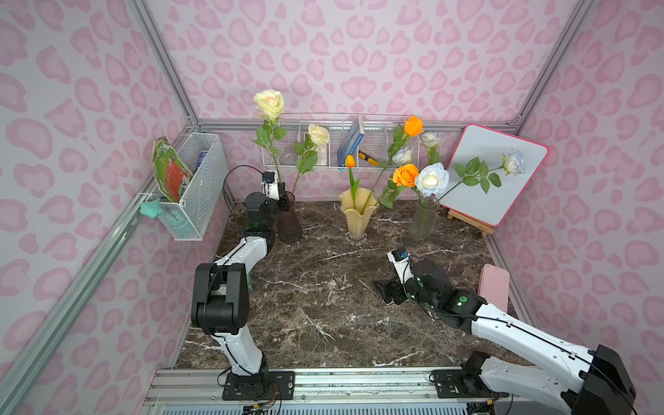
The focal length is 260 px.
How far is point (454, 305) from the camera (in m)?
0.57
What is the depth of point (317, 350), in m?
0.82
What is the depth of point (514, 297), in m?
0.94
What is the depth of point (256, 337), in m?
0.84
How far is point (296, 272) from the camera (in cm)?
99.3
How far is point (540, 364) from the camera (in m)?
0.46
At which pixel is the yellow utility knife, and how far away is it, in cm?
(364, 155), 99.9 cm
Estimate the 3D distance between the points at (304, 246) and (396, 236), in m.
0.39
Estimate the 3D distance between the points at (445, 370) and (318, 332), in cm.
40.0
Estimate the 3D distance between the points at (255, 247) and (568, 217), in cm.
93.4
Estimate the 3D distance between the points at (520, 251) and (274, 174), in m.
0.97
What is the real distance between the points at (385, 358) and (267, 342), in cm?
37.4
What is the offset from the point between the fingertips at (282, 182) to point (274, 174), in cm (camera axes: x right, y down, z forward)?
0.2, -0.8, -12.0
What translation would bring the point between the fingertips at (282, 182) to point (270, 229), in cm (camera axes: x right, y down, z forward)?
0.0, 15.7, -15.4
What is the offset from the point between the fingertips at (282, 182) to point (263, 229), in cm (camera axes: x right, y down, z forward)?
-2.1, 15.8, -15.1
